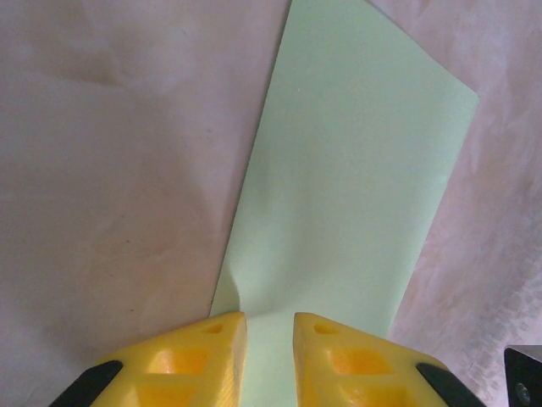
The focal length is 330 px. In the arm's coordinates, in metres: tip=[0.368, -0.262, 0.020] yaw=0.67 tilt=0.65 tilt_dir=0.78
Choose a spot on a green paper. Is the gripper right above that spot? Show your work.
Green paper: at (364, 125)
Going straight down, the gripper lands at: (258, 319)
Offset right in the picture ~ 0.036 m
Offset up in the picture ~ 0.053 m
Picture right, in the arm's axes = (cos(yaw), sin(yaw)) = (cos(0.67), sin(0.67)) = (0.784, 0.621)
Picture up, in the arm's axes = (-sin(yaw), cos(yaw)) = (-0.621, 0.784)
Move = offset right * picture right + offset up * picture up = 0.036 * (0.784, 0.621) + 0.053 * (-0.621, 0.784) = (-0.005, 0.064) m
Target = tip + move = (0.368, -0.262) + (-0.005, 0.064) = (0.363, -0.198) m
Length of the move = sqrt((-0.005)**2 + 0.064**2) = 0.064 m
Lined up (within 0.02 m)? 0.064 >= 0.02, so no
